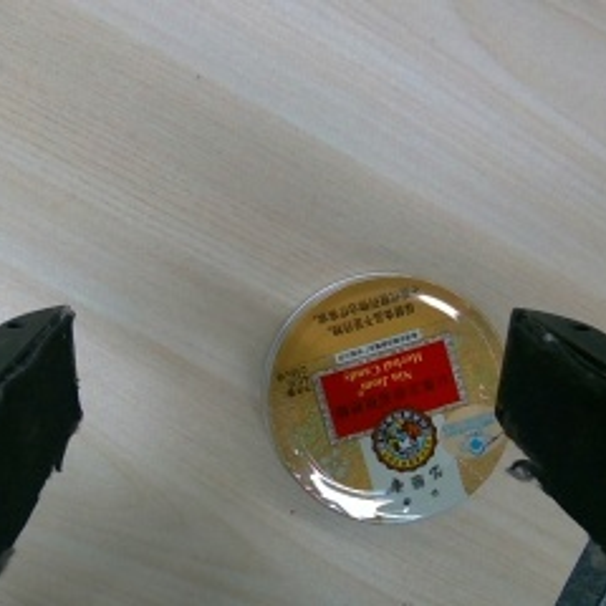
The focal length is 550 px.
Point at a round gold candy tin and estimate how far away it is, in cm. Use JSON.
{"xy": [382, 369], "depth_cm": 15.3}
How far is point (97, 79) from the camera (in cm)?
17.2
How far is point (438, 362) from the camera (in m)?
0.154
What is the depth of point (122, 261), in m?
0.173
